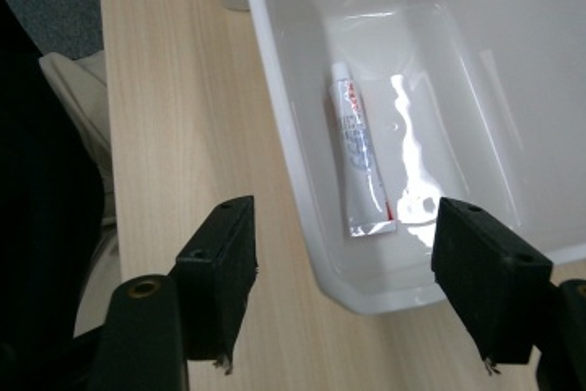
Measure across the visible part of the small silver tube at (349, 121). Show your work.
Real span ≈ 14.0 cm
Endpoints: (338, 62), (372, 233)
Span in pixels = √((372 - 338)² + (233 - 62)²) = 174 px
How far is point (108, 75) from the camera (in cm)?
29.2
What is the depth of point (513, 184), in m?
0.28
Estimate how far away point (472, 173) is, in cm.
27.9
